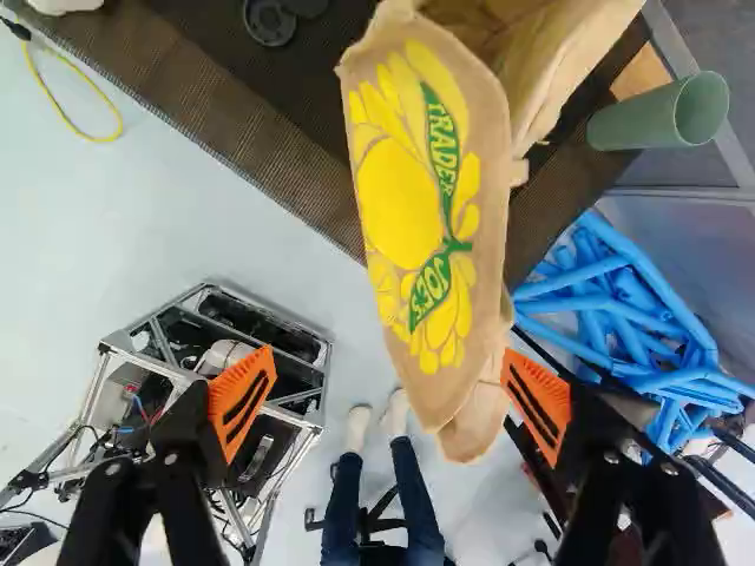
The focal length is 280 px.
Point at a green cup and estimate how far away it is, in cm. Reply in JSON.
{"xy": [673, 117], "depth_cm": 34.0}
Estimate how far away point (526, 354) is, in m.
1.464
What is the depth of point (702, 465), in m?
1.698
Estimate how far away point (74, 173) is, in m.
0.946
